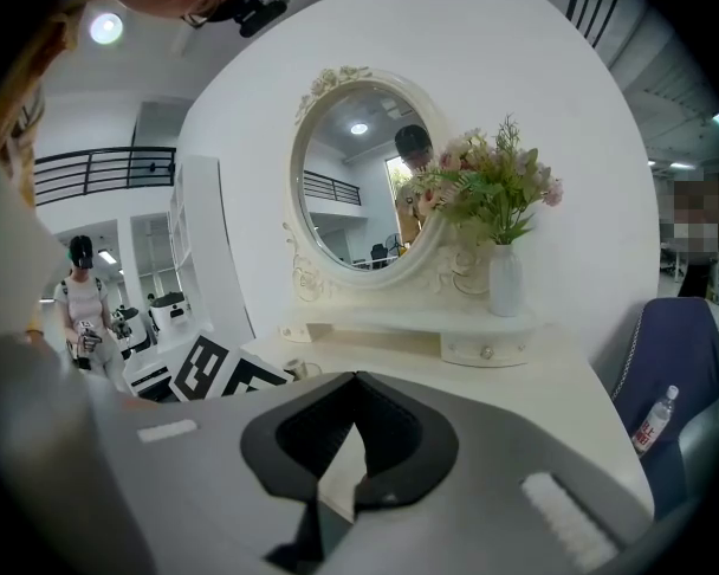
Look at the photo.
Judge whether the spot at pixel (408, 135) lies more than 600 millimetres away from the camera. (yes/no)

No.

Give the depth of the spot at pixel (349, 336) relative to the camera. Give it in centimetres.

Around 54.6 centimetres.

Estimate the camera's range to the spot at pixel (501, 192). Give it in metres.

Around 0.211 metres.

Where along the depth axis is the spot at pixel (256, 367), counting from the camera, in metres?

Around 0.123 metres.

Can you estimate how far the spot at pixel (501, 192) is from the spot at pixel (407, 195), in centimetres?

Around 23.1 centimetres.

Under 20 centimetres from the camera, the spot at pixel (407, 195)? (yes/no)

No.

